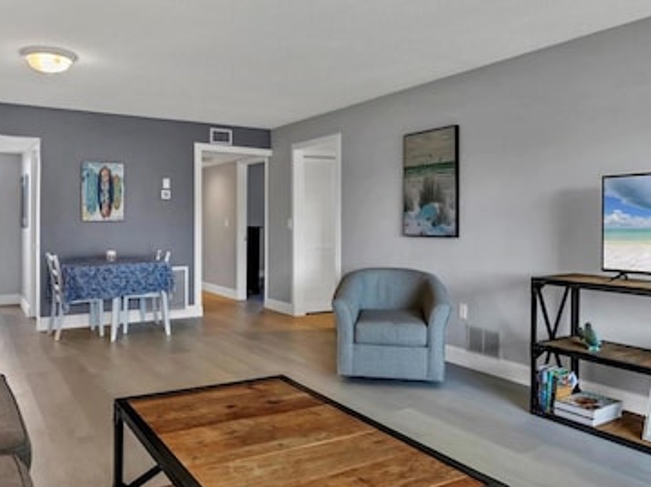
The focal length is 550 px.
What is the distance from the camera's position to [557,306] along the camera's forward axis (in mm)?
3756

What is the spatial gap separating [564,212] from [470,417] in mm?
1470

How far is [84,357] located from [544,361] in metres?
3.49

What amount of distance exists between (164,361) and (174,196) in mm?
2426

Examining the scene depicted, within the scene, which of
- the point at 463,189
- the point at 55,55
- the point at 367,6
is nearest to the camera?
the point at 367,6

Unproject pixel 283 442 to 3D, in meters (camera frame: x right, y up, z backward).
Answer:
(-0.14, -0.64, -1.79)

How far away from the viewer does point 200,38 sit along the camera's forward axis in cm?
342

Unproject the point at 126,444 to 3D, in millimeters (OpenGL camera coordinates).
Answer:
(-1011, -1013, -2737)

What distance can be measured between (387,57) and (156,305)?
376 cm

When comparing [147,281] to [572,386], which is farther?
[147,281]

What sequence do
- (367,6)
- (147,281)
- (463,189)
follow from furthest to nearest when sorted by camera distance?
(147,281), (463,189), (367,6)

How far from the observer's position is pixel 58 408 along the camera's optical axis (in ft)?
10.6

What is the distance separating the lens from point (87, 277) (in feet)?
16.2

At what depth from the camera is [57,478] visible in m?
2.36

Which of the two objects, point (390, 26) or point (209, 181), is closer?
point (390, 26)

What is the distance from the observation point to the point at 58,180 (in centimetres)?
555

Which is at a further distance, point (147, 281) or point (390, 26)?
point (147, 281)

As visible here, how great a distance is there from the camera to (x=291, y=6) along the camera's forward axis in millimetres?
2931

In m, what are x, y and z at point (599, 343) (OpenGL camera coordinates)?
(1.52, -0.56, -3.20)

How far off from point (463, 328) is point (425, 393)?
2.94ft

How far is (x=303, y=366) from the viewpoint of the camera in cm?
429

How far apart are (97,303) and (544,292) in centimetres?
418

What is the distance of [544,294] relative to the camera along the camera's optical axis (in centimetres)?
384
